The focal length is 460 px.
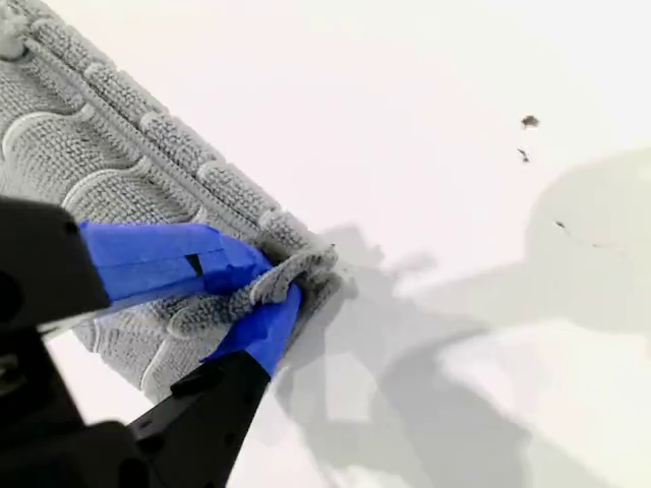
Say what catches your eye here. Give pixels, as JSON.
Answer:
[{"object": "towel", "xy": [93, 151]}]

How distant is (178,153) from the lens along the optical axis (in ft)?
0.47

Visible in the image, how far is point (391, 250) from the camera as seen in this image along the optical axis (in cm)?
16.0

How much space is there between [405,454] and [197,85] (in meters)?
0.17

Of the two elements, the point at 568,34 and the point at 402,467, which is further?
the point at 402,467

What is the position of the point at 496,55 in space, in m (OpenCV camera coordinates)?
(0.047, -0.052, 0.128)

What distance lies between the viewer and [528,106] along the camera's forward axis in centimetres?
13.0

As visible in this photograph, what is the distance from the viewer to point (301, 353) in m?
0.19

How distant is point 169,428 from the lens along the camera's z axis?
0.256ft

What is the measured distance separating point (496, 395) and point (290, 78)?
0.13 metres

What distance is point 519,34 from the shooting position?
12.5 centimetres

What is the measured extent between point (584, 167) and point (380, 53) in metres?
0.07

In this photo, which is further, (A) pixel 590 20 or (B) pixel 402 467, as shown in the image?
(B) pixel 402 467

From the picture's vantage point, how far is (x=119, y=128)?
14.5cm

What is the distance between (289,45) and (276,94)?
0.02m

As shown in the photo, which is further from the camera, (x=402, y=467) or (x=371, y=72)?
(x=402, y=467)

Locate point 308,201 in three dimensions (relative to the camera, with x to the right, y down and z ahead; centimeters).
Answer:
(-0.7, -1.5, 16.5)

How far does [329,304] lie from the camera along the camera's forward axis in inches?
6.97
